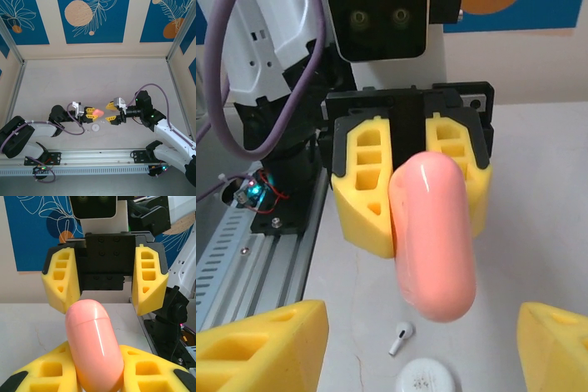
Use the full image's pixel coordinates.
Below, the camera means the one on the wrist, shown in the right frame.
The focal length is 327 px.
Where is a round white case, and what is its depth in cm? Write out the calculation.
Position in the image: (427, 384)
Edges: (397, 378), (453, 378)
Size in the image = 453 - 397 = 56 px
Actual size ≈ 4.7 cm
Distance = focal length * actual size / size in the image = 327 * 4.7 / 56 = 27.4 cm
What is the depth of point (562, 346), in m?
0.07
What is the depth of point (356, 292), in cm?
34.9
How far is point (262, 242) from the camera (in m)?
0.41
